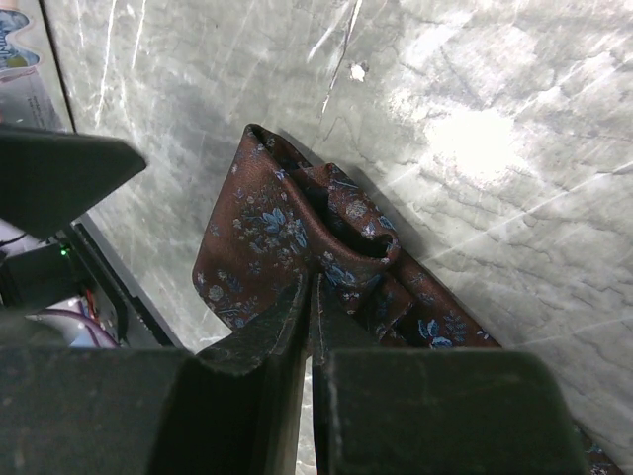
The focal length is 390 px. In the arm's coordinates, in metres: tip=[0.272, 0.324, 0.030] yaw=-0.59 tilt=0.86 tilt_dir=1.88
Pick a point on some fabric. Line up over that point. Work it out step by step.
Fabric: pixel (289, 217)
Spot straight below the gripper: (339, 268)
Error right in the image ≈ -0.002 m
Error up in the image ≈ 0.029 m
Image right, in the arm's axes = (cos(yaw), sin(yaw)) = (cos(-0.59), sin(-0.59)) = (0.831, -0.556)
Image up, in the arm's axes = (-sin(yaw), cos(yaw)) = (0.556, 0.831)
Move = error right × image right + error up × image up = -0.002 × (0.831, -0.556) + 0.029 × (0.556, 0.831) = (0.014, 0.025) m
New position = tip + move = (0.272, 0.324) + (0.014, 0.025) = (0.286, 0.349) m
Length of the move = √(0.014² + 0.025²) = 0.029 m
Already lined up (within 0.02 m)? 0.029 ≥ 0.02, so no
